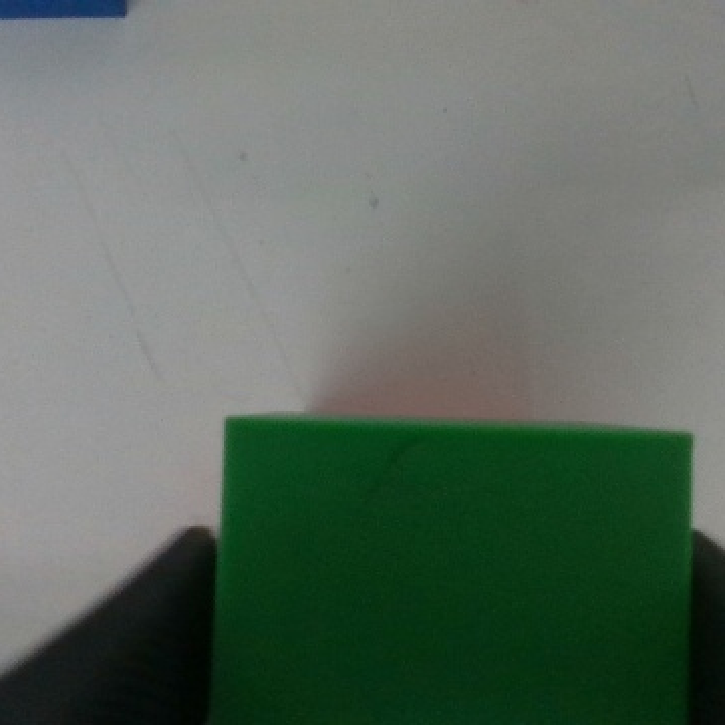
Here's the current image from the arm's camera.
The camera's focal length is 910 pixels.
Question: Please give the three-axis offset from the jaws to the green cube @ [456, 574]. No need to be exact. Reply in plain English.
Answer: To get to the green cube @ [456, 574]: 1 millimeter right, 14 millimeters up and 15 millimeters back.

